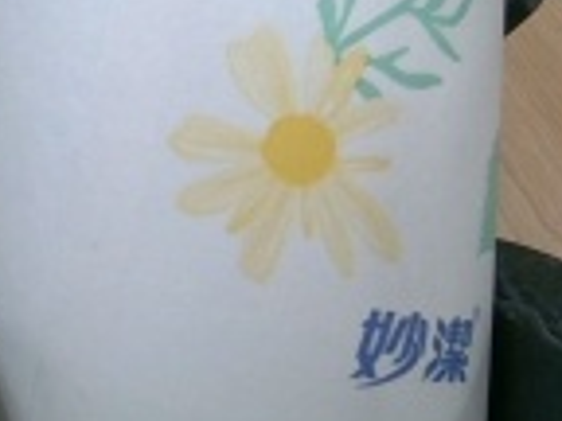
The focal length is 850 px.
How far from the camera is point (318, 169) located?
70 millimetres

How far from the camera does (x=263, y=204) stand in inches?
2.73

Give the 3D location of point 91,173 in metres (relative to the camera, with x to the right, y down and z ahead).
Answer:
(-0.016, -0.003, 0.069)

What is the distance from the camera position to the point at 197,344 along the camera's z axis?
0.069 meters

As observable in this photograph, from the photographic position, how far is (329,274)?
2.80 inches

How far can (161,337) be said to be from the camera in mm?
69

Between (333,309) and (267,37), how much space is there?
0.075 ft

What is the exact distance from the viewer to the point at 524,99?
1.044ft

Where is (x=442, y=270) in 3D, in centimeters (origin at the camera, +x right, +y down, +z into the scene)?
(1.4, 0.5, 7.7)

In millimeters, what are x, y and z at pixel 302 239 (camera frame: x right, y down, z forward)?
(1, 2, 70)

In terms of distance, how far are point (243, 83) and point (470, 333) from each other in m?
0.031

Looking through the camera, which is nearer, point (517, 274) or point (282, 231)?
point (282, 231)

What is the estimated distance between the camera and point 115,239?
6.9 cm

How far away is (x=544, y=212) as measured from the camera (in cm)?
28.0

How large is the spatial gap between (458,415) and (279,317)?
0.021 m

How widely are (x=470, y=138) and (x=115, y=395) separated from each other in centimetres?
3.8

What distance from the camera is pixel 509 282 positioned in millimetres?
90

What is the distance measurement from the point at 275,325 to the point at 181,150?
1.6 cm

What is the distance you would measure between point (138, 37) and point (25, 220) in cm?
1.8
